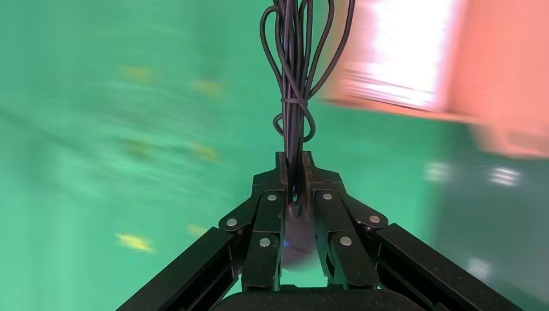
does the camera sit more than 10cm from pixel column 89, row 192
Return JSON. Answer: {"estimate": true}
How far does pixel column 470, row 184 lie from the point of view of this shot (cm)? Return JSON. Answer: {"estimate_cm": 41.3}
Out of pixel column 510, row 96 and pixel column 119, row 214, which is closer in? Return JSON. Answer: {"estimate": "pixel column 119, row 214"}
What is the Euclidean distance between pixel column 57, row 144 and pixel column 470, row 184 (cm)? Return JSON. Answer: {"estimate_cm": 50.1}
